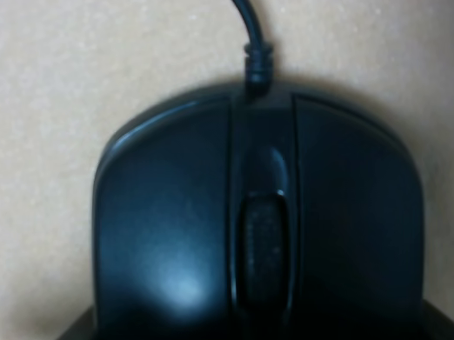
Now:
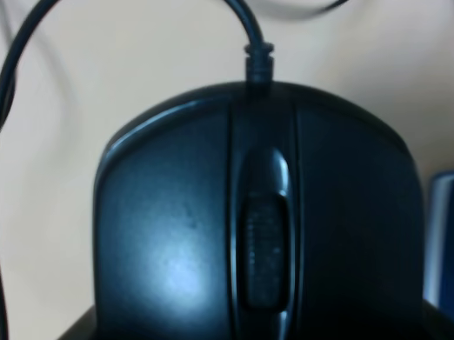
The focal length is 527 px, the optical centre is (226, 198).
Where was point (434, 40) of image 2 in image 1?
out of view
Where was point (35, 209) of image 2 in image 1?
out of view
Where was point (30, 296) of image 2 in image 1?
out of view
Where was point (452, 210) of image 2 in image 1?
out of view
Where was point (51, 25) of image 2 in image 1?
out of view
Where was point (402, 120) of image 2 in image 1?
out of view
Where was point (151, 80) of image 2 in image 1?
out of view
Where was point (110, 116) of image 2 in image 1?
out of view
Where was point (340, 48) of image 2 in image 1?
out of view
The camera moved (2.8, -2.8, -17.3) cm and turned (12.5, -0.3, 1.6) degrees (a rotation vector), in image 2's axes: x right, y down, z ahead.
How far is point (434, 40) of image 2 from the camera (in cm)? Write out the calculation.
In image 1: out of view, so can't triangulate
Depth ≈ 26.3 cm
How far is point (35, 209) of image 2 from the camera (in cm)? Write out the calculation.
In image 1: out of view, so can't triangulate
Depth ≈ 27.5 cm
